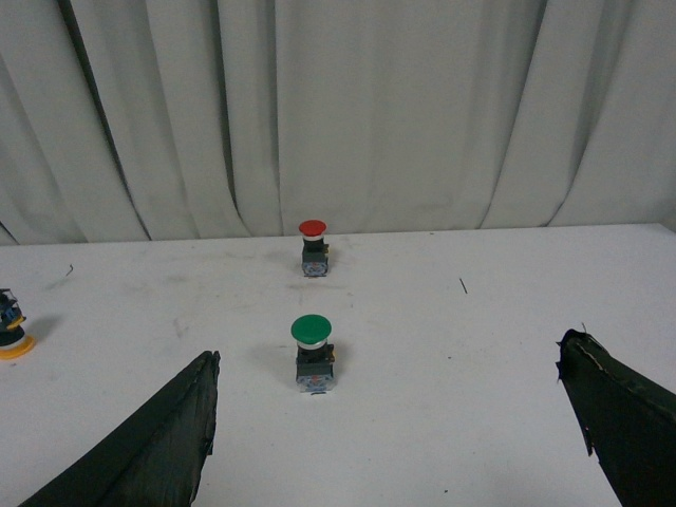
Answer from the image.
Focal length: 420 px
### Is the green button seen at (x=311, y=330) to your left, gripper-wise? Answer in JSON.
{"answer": true}

